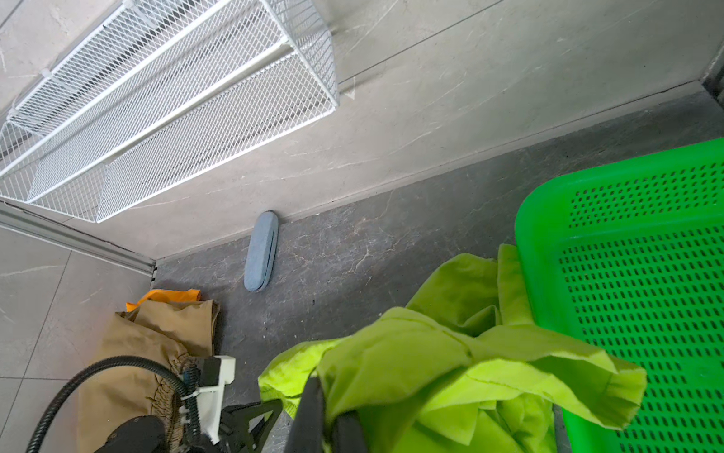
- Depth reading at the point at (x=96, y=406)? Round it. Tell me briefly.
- From where the picture was taken, the point at (x=96, y=406) is about 0.54 m away.
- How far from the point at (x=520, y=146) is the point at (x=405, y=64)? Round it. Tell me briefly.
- The point at (x=520, y=146) lies at a distance from the point at (x=405, y=64) of about 0.24 m.
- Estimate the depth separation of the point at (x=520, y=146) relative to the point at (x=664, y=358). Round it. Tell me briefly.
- Relative to the point at (x=664, y=358), the point at (x=520, y=146) is further back by 0.15 m.
